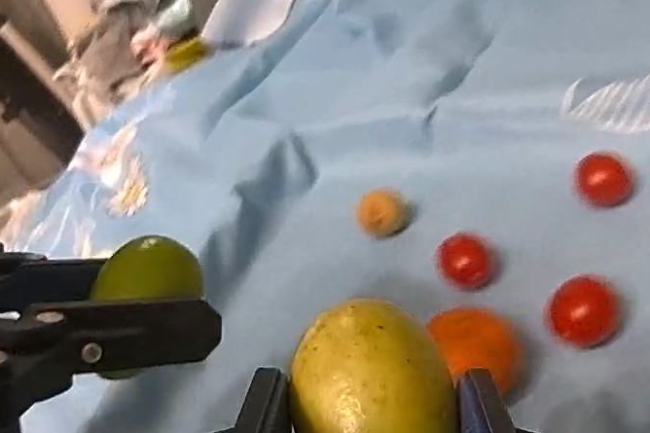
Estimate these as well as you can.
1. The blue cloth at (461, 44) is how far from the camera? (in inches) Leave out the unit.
17.7
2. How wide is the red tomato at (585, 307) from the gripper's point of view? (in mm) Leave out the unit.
29
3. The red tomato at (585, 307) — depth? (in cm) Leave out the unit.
22.2
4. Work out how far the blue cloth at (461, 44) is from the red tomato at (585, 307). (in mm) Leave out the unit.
287
